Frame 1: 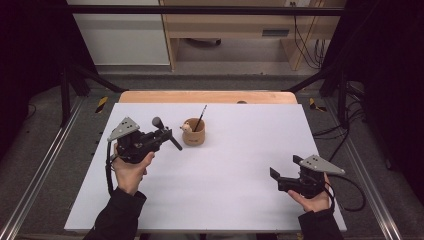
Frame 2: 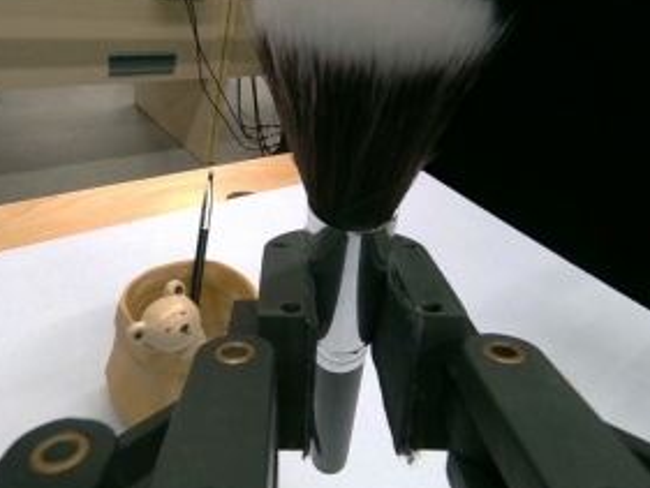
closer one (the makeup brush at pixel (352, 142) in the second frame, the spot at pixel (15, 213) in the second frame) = makeup brush at pixel (352, 142) in the second frame
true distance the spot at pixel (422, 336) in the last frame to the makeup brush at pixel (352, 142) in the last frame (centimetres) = 3.1
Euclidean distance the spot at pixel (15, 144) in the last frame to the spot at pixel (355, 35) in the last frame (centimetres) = 192.3
